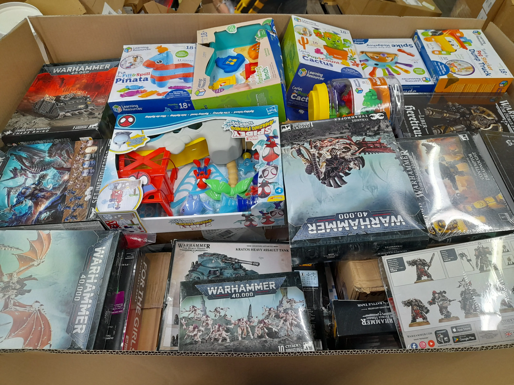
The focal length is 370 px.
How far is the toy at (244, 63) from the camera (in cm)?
91.5
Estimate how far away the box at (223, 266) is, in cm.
73.3
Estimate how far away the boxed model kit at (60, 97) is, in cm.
93.2
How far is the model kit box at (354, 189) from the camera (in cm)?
67.9
